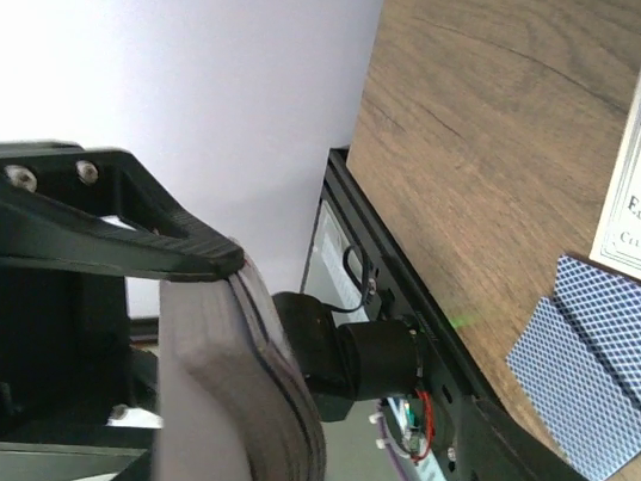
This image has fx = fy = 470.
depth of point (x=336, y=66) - 540 millimeters.
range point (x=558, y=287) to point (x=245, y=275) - 197 millimeters.
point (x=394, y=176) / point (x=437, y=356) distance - 172 millimeters.
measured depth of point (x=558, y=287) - 247 millimeters.
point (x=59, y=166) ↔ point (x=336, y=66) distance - 448 millimeters.
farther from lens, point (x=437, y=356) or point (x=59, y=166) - Point (x=437, y=356).
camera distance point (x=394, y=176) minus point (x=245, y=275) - 313 millimeters.
